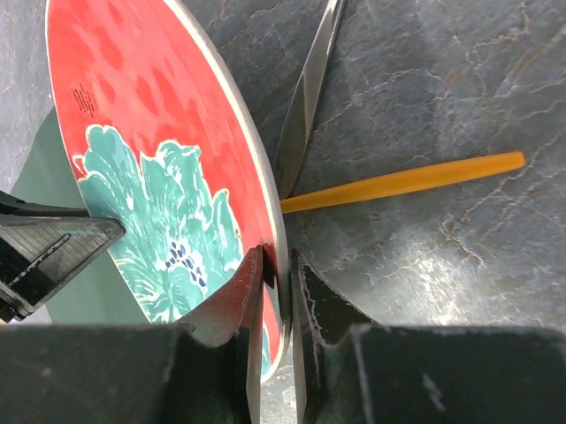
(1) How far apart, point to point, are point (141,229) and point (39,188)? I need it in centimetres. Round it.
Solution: 29 cm
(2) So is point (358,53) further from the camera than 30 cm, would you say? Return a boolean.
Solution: false
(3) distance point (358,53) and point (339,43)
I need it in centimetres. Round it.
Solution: 1 cm
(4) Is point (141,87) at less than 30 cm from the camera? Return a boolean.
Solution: true
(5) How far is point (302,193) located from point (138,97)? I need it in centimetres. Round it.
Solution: 10 cm
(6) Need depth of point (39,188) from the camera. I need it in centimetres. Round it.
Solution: 46 cm
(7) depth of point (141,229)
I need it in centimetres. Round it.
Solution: 25 cm
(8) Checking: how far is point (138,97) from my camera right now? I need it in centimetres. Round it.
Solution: 19 cm
